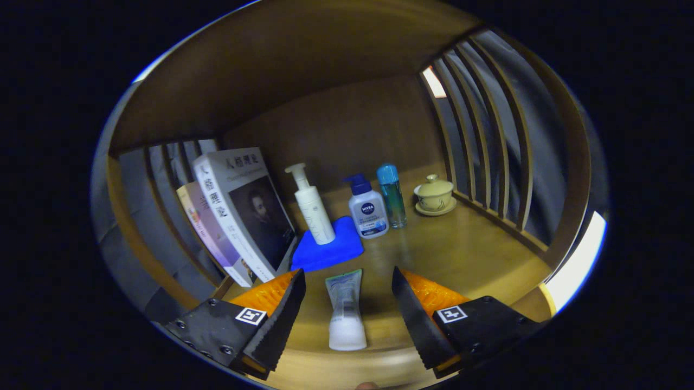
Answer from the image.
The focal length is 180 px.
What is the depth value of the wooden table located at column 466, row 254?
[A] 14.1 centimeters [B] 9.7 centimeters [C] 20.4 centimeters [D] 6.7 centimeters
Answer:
C
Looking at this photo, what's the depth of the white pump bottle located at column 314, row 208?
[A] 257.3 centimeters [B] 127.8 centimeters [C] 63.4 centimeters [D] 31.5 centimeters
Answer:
D
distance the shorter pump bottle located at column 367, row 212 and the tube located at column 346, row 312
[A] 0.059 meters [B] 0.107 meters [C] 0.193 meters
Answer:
C
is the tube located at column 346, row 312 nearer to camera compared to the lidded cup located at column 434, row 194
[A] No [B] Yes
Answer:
B
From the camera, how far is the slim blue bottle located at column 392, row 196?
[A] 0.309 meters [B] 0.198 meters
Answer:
A
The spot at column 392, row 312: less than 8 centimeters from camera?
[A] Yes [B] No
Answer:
B
